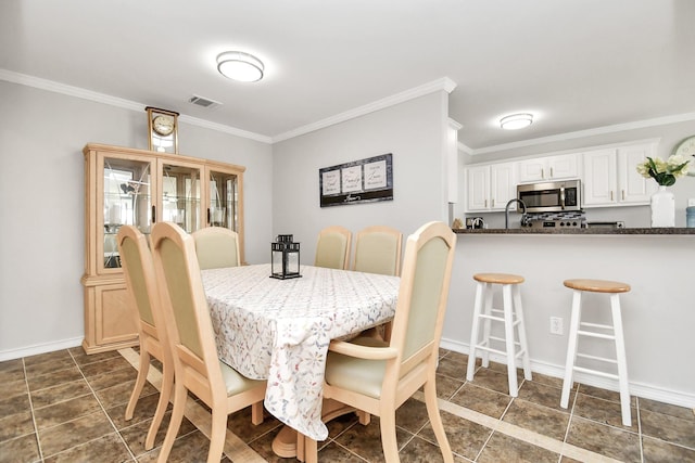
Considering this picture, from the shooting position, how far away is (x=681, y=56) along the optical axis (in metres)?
2.40

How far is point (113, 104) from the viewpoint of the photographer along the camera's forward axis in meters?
3.11

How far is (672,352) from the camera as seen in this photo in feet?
6.55

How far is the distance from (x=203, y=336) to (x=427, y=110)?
100 inches

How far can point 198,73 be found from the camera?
2.62 meters

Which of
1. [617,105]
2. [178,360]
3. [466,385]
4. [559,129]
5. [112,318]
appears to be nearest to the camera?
[178,360]

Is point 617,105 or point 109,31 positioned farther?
point 617,105

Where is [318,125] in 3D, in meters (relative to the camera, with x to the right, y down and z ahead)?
(-0.34, -1.25, 3.77)

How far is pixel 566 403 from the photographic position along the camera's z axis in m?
1.91

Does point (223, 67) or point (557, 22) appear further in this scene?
point (223, 67)

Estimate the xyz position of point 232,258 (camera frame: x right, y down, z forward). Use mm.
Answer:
(-993, 235, 2785)

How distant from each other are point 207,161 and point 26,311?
201cm

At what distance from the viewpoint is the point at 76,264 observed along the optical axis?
2.93 meters

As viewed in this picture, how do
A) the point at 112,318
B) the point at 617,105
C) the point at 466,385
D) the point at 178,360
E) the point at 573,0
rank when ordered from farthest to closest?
1. the point at 617,105
2. the point at 112,318
3. the point at 466,385
4. the point at 573,0
5. the point at 178,360

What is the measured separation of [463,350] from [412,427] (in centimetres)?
127

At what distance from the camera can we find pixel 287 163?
4238mm

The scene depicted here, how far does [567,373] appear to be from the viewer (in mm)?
1931

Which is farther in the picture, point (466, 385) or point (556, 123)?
point (556, 123)

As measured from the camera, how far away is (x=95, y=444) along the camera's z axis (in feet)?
5.20

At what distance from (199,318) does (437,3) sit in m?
2.05

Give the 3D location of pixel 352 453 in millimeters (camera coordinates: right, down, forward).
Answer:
(23, 1051, 1517)

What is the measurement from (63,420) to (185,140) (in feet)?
9.20

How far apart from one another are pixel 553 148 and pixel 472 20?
3.26 m
